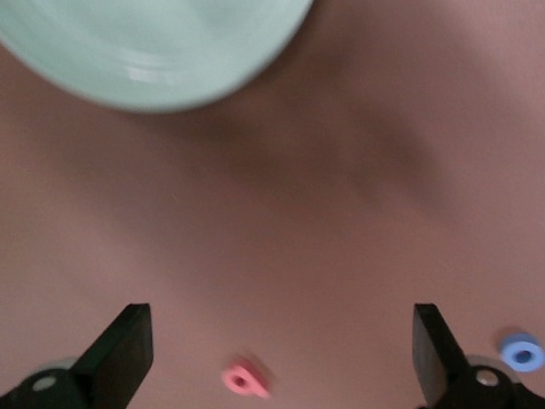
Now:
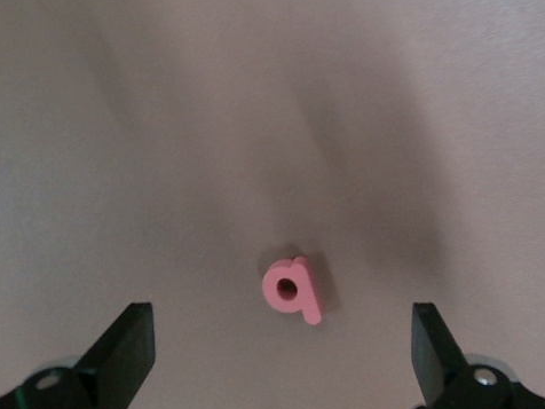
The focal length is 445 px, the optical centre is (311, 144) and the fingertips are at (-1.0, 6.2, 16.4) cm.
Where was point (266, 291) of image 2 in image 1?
[225, 381]
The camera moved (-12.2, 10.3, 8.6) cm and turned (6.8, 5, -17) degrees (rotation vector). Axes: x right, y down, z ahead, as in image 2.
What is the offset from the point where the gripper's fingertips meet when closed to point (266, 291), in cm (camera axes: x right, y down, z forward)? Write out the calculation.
Match in image 1: (225, 381)
Lens distortion: small
With the camera's turn undone = (225, 381) rotated by (-6.8, -5, 17) degrees = (95, 415)
Shift in x = 95 - 266 = -171 px
Pixels from centre = 95 - 311 = -216 px
Depth = (focal length · move right - pixels from centre · move ahead) / shift = (445 · (-12.2) - (-216) · 8.6) / (-171) = (-5429 - (-1857.6)) / (-171) = -3571.4 / (-171) = 20.9 cm
Right of the camera = (x - centre x) · depth / focal length = (266 - 311) · 20.9 / 445 = -2.1 cm
Down from the camera = (y - centre y) · depth / focal length = (291 - 144) · 20.9 / 445 = 6.9 cm
From the fingertips = (right, down, depth) - fingertips = (-2.1, 6.9, 20.9) - (-1.0, 6.2, 16.4) = (-1.1, 0.7, 4.5) cm
Between the fingers? no
